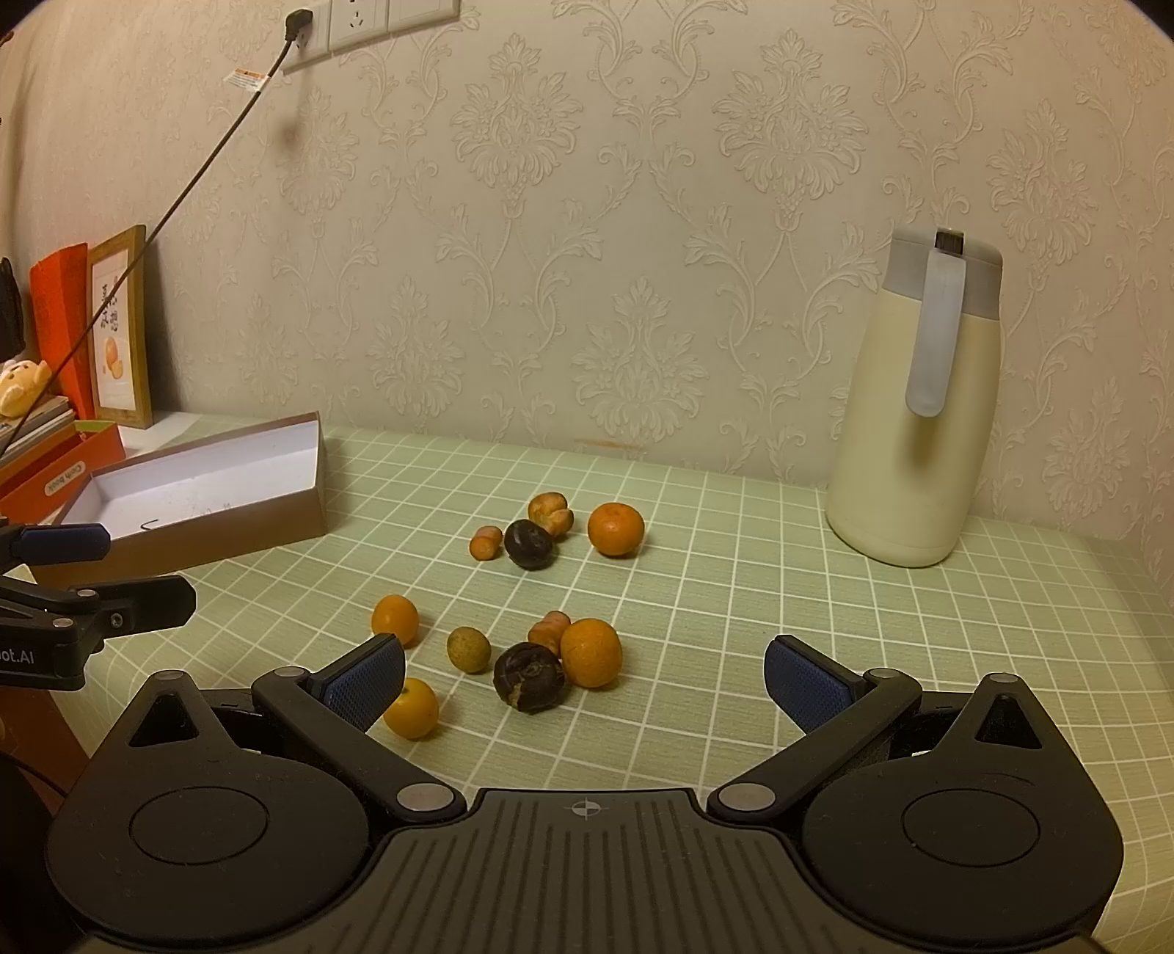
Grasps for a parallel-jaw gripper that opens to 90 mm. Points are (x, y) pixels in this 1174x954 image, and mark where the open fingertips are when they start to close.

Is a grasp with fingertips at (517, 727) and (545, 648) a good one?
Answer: Yes

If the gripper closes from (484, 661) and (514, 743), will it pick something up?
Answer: No

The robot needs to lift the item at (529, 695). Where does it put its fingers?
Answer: [[555, 649], [578, 704]]

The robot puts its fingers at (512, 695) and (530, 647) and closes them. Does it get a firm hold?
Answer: No

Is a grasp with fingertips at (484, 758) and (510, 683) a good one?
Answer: No

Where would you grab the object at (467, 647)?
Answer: [[437, 684], [500, 636]]

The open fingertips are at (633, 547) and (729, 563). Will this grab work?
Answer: No

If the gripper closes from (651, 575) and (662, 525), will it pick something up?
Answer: No

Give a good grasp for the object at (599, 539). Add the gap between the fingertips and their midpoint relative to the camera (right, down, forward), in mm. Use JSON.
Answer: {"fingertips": [[569, 534], [663, 547]], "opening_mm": 76, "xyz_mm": [28, 24, 435]}

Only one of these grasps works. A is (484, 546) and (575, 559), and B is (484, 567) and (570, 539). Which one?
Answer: B

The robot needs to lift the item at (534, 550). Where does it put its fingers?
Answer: [[492, 556], [564, 551]]

